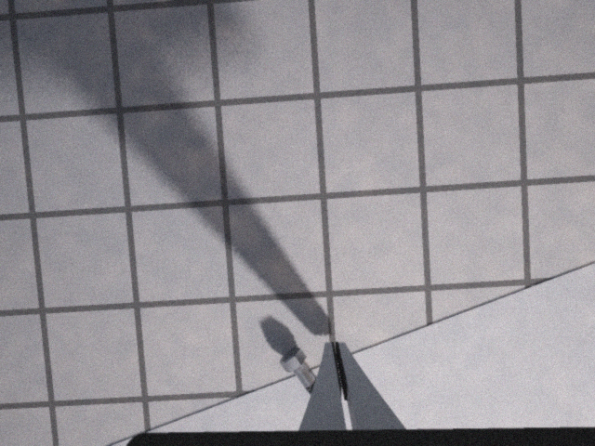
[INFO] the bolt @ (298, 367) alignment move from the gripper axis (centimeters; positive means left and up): (+1.5, -0.7)
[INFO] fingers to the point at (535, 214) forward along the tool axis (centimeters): 0.7
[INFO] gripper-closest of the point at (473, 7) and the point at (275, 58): point at (275, 58)
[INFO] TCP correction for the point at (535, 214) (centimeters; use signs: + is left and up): (-8.3, +5.5)
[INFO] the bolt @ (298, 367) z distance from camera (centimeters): 14.7
